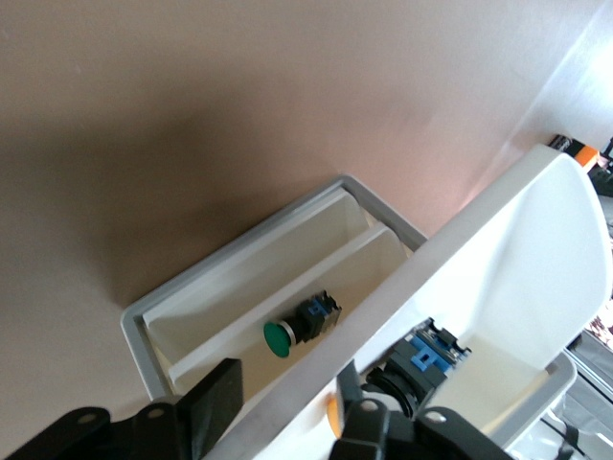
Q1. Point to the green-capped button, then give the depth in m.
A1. [298, 326], 0.374m

